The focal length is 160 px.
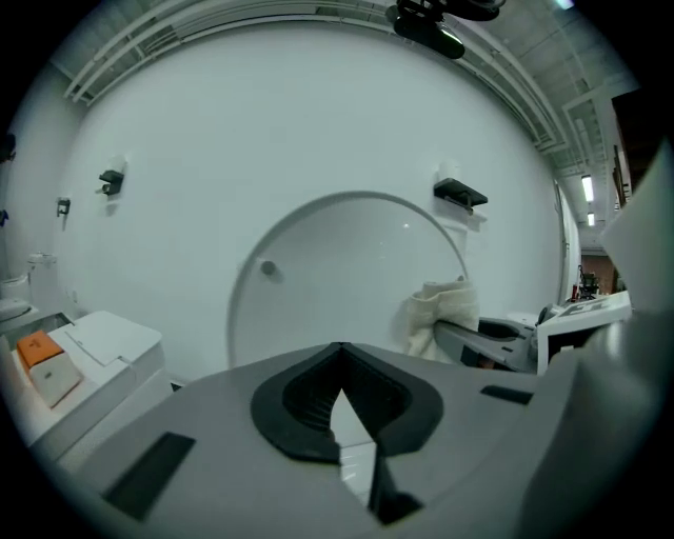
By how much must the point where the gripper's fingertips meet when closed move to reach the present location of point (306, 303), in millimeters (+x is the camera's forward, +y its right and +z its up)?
(74, -44, 11)

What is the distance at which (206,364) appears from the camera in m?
0.484

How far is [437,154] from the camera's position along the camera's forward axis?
1.924 feet

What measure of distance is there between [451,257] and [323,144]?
0.582 m

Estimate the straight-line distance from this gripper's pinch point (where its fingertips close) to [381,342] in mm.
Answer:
124

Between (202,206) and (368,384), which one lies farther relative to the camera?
(202,206)

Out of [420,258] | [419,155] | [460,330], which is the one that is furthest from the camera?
[419,155]

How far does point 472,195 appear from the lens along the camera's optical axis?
1.791 ft

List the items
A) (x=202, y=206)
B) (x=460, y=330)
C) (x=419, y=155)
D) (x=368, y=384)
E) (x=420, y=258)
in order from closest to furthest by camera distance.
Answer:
(x=368, y=384)
(x=460, y=330)
(x=420, y=258)
(x=202, y=206)
(x=419, y=155)

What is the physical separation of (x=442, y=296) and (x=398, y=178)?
57.2 centimetres

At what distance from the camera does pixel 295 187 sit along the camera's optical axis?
1.665 feet

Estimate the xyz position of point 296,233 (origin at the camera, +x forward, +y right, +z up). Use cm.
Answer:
(17.3, -4.6, 3.9)

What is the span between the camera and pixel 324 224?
180mm

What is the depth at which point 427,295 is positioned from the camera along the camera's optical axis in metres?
0.172

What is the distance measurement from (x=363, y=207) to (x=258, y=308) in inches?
6.84

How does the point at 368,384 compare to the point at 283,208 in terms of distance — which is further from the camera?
the point at 283,208

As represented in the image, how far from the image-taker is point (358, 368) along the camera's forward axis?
0.085 metres

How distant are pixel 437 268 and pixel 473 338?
12.0 centimetres

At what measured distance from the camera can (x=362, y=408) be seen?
8.0cm

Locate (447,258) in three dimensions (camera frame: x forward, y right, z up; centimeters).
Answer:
(21.9, 17.1, 1.5)

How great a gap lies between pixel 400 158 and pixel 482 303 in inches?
32.14

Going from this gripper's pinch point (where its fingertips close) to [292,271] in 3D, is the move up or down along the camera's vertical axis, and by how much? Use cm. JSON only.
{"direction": "up", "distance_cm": 5.0}

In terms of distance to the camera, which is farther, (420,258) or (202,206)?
(202,206)

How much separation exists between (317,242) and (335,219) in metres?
0.035

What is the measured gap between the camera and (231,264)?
1.606 ft

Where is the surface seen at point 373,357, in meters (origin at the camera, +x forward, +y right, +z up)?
(0.085, 0.021, -0.053)

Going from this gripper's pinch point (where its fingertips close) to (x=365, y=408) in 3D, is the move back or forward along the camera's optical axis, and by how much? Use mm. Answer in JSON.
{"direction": "back", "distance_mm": 33}
